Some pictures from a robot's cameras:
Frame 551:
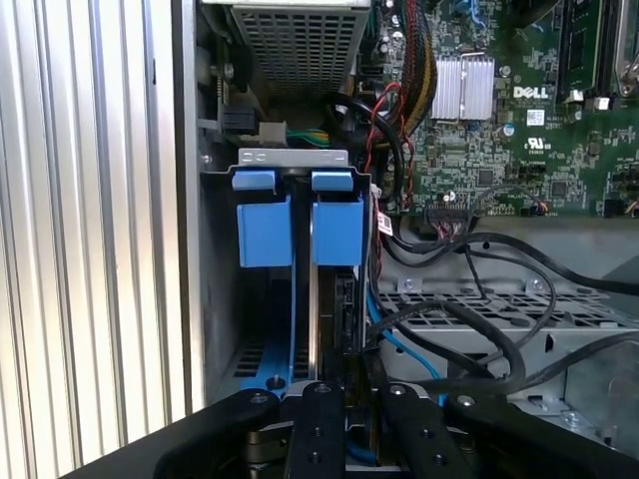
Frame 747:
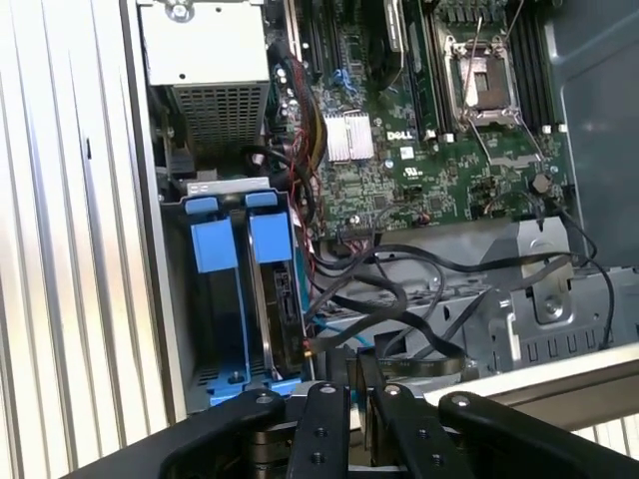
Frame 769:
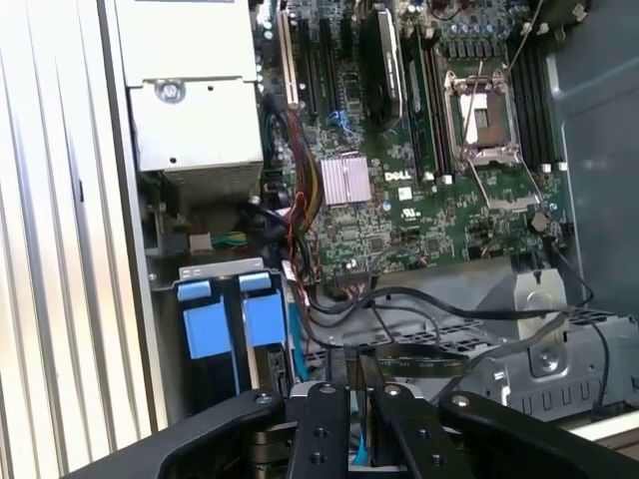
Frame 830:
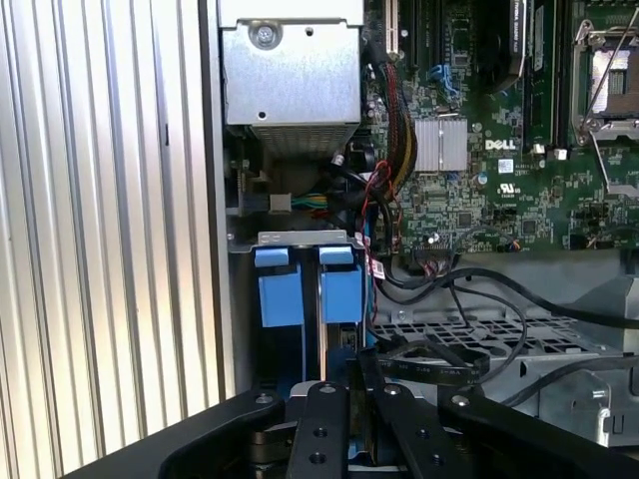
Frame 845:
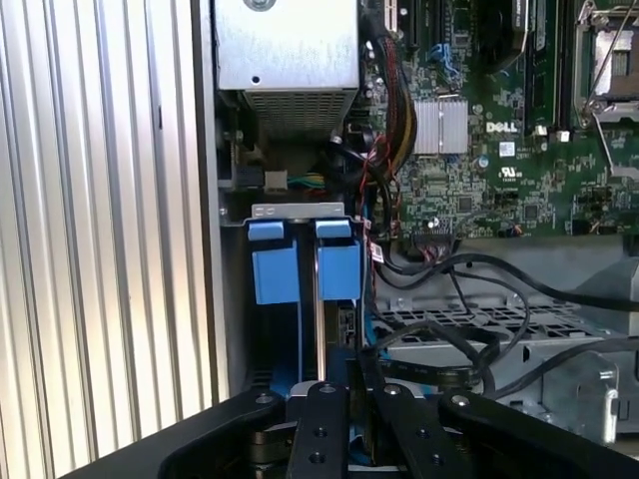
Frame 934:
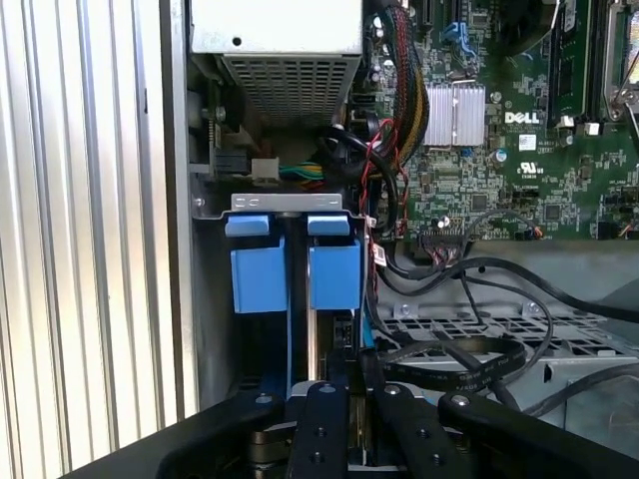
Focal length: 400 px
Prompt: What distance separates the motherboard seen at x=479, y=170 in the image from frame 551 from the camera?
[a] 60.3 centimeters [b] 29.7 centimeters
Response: b

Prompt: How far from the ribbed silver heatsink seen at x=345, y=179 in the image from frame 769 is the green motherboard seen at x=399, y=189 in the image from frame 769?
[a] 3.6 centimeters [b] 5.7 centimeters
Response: b

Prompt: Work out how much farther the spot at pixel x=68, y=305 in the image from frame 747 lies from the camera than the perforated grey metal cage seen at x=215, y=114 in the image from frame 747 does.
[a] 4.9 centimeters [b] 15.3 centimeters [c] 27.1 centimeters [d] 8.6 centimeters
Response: d

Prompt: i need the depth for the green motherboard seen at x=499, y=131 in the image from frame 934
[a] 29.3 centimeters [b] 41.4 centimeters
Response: a

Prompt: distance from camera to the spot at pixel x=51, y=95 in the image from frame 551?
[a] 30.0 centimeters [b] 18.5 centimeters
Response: a

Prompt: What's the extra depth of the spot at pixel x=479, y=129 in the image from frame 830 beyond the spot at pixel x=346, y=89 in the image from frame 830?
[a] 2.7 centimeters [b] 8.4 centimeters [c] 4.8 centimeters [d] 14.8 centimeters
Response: d

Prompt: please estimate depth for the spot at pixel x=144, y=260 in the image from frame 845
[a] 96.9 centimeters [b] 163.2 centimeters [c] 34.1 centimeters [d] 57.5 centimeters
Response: c

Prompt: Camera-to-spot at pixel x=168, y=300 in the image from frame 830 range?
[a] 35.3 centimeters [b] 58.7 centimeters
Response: a

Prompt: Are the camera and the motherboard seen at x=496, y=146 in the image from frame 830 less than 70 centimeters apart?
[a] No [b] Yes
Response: b

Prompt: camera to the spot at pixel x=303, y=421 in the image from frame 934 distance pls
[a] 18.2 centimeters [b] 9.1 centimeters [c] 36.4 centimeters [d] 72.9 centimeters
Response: b

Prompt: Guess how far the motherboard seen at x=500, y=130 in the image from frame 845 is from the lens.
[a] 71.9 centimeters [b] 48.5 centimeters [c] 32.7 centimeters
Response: c

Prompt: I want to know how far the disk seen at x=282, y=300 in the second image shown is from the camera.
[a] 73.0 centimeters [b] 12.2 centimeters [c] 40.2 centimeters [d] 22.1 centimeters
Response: d

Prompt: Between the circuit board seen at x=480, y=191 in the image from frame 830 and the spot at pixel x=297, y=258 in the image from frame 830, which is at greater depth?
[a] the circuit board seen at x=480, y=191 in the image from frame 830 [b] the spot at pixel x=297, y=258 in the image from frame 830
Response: a

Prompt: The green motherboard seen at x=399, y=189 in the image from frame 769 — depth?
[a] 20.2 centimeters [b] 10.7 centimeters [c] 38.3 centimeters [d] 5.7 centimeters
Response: c

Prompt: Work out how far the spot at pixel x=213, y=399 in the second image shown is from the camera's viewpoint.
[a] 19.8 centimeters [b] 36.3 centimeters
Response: a

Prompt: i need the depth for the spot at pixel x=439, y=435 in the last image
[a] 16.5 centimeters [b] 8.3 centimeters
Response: b

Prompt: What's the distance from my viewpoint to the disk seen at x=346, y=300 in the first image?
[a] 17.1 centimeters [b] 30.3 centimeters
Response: a

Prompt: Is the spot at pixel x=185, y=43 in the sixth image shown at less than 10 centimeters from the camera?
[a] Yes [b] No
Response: b

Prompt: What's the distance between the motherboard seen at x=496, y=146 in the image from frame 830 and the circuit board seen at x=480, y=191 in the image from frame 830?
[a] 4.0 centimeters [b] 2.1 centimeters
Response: a

